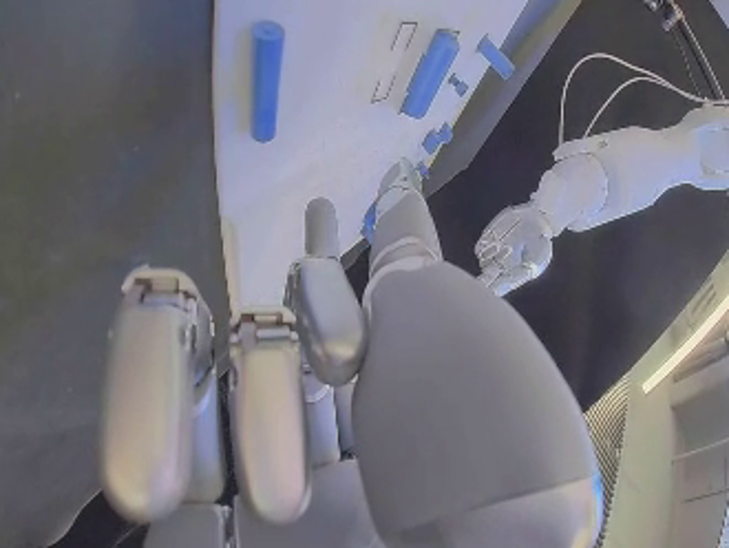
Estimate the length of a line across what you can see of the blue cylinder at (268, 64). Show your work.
Physical span ≈ 4.9 cm
Edges: (268, 20), (268, 140)
Apparent span = 140 - 20 = 120 px
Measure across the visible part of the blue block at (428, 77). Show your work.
Physical span ≈ 6.4 cm
Edges: (409, 116), (451, 31)
Apparent span = sqrt((451 - 409)^2 + (116 - 31)^2) = 95 px
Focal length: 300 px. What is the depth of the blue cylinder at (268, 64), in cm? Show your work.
Depth = focal length * physical span / apparent span = 300 * 4.9 / 120 = 12.2 cm
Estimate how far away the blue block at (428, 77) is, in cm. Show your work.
Depth = focal length * physical span / apparent span = 300 * 6.4 / 95 = 20.2 cm
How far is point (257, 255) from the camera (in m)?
0.25
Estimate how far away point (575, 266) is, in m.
0.95
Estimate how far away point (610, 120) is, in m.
0.59
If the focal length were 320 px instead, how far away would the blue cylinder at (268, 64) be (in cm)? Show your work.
Depth = focal length * physical span / apparent span = 320 * 4.9 / 120 = 13.1 cm
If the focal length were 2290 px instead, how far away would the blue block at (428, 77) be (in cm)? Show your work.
Depth = focal length * physical span / apparent span = 2290 * 6.4 / 95 = 154.3 cm
